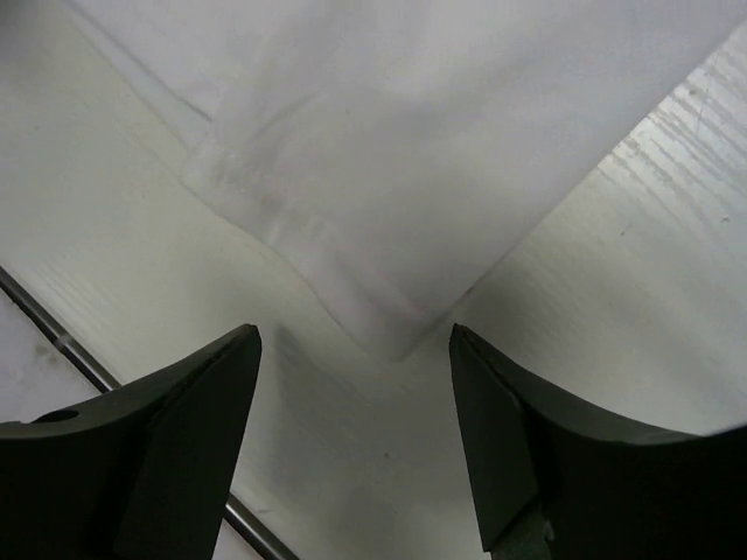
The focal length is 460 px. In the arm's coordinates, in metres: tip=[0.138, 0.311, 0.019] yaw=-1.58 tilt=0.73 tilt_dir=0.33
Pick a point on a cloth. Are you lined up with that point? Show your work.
Cloth: at (390, 140)
Spot straight below the gripper: (361, 331)
Offset right in the image ≈ 0.010 m
Offset up in the image ≈ 0.062 m
Image right, in the arm's axes = (cos(yaw), sin(yaw)) = (cos(-1.58), sin(-1.58)) = (-0.009, -1.000)
Image up, in the arm's axes = (-sin(yaw), cos(yaw)) = (1.000, -0.009)
Move = offset right × image right + offset up × image up = 0.010 × (-0.009, -1.000) + 0.062 × (1.000, -0.009) = (0.062, -0.011) m
Target = tip + move = (0.138, 0.311) + (0.062, -0.011) = (0.200, 0.300) m
Length of the move = √(0.062² + (-0.011)²) = 0.063 m
Lined up (within 0.02 m)? 0.063 ≥ 0.02, so no
